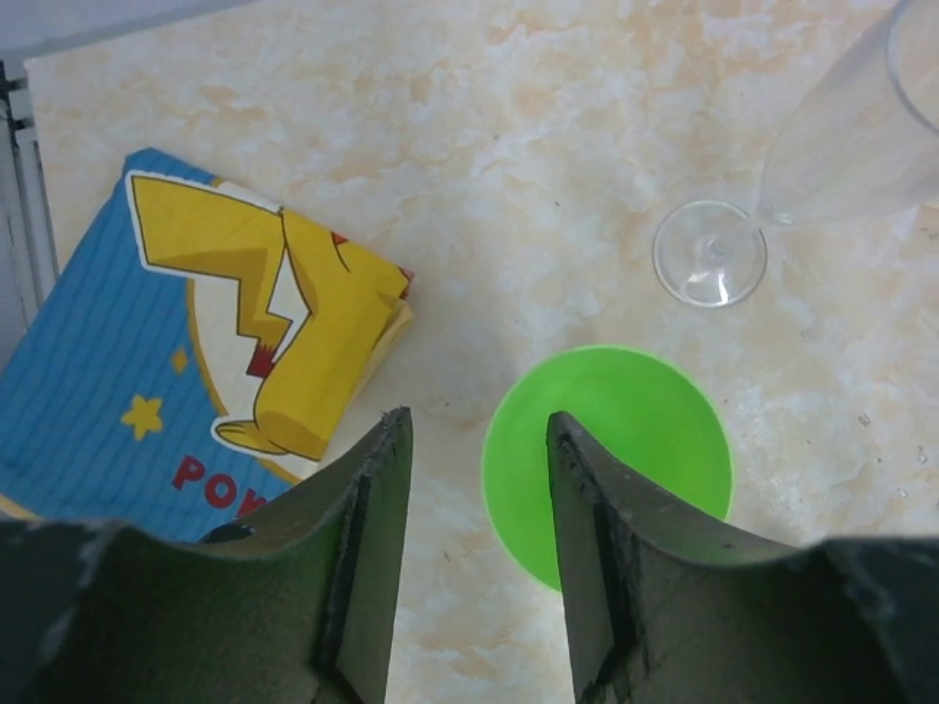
Do you need to move left to be aligned with the green bowl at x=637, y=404?
a) Yes
b) No
b
